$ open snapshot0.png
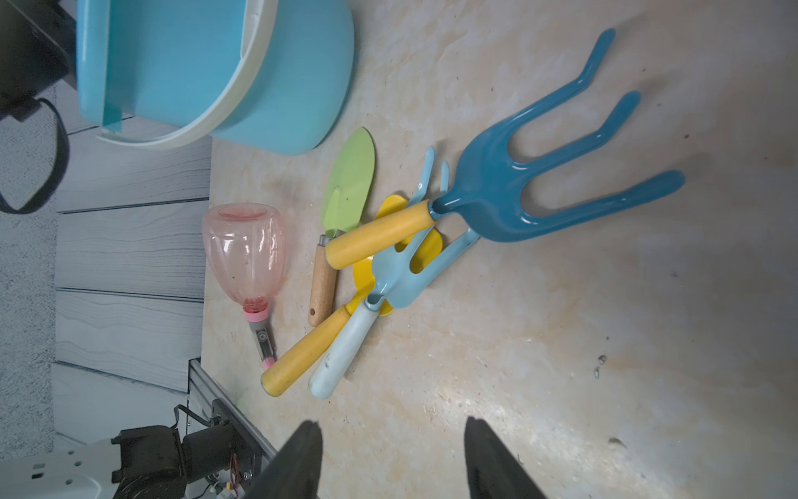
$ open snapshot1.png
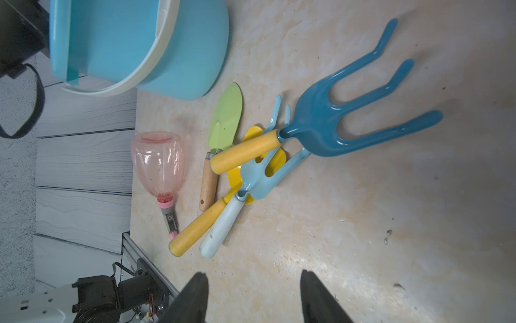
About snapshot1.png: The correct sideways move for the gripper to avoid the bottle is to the right.
